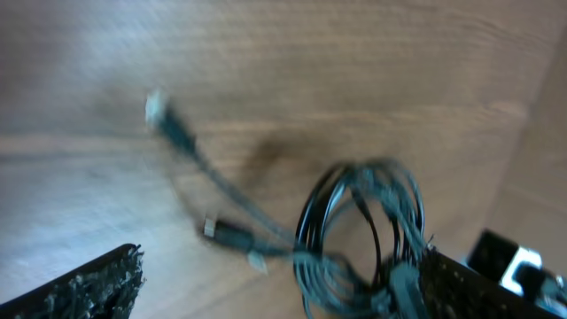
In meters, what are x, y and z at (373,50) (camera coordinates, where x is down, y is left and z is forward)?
(-0.114, -0.093, 0.299)

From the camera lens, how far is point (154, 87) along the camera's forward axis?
0.192 m

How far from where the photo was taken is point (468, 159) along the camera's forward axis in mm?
554

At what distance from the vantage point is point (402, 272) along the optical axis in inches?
9.03

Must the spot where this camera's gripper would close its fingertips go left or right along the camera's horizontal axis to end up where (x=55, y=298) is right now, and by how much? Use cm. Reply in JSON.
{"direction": "left", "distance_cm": 4.8}

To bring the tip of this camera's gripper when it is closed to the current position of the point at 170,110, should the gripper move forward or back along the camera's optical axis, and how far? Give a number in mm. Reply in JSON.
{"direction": "forward", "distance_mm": 108}

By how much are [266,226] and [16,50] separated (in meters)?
0.231

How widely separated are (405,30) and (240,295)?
1.130ft

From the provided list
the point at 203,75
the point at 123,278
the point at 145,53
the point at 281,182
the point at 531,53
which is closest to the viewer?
the point at 123,278

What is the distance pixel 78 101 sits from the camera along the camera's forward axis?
17.1cm

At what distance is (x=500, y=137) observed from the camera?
61.6 cm

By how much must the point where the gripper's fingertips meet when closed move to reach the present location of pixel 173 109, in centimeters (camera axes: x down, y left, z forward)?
(-7.0, 7.8, 10.9)

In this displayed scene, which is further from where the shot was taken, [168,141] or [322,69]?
[322,69]

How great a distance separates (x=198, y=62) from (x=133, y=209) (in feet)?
0.387

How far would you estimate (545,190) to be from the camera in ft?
2.207

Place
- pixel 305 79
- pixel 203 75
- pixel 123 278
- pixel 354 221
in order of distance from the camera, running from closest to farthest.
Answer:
pixel 123 278
pixel 203 75
pixel 305 79
pixel 354 221

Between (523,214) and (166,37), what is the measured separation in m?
0.886

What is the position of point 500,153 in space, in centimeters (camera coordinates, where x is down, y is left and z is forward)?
(-1.4, -49.3, 65.2)

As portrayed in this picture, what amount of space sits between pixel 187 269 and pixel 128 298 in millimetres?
187

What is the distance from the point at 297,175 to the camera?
299mm

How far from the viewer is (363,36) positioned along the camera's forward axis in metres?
0.284

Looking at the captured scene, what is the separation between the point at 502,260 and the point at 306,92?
22.6cm

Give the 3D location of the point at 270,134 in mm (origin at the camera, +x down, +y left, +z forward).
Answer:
(-23, 13, 261)

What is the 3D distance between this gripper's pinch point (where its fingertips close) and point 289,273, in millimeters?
277

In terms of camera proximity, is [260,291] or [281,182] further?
[260,291]

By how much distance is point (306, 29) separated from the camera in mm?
244

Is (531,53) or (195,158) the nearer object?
(195,158)
